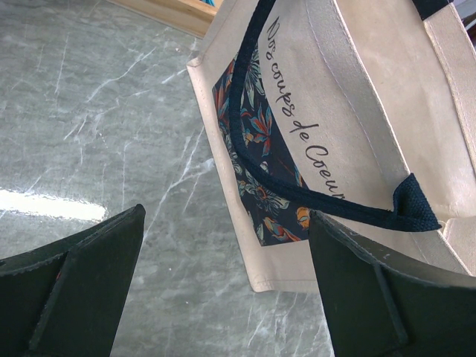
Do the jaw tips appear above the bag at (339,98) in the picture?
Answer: no
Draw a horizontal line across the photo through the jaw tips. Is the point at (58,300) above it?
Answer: no
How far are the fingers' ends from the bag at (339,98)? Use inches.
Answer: 4.7 inches
